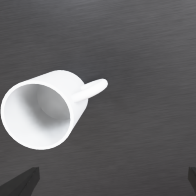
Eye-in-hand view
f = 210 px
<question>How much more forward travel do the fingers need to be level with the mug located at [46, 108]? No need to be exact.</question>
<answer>16 cm more.</answer>
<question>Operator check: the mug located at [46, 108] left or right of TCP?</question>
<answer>Left, no doubt.</answer>
